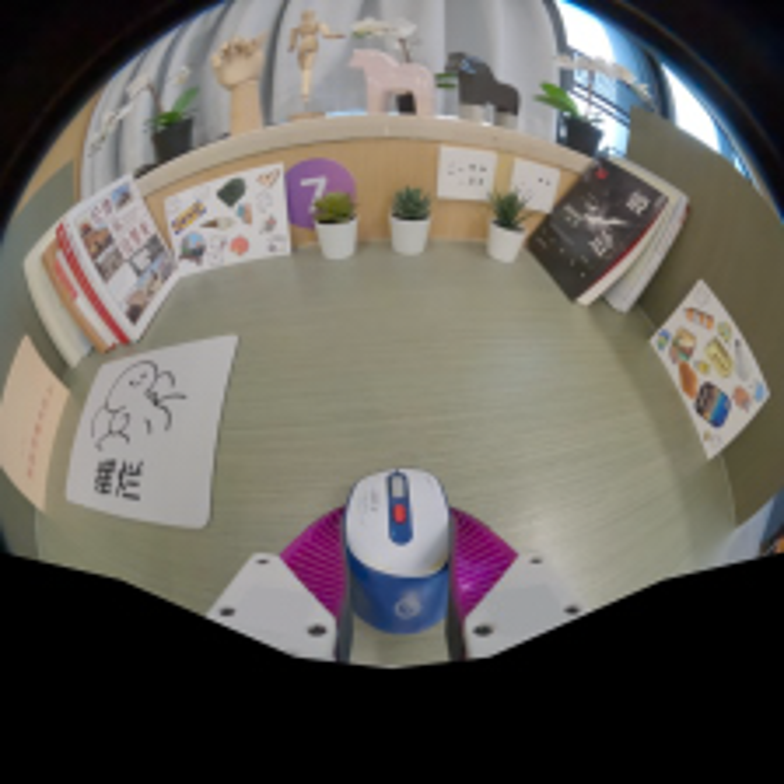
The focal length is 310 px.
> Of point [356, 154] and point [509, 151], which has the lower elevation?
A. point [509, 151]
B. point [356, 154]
B
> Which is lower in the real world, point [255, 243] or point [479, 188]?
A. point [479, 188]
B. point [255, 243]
B
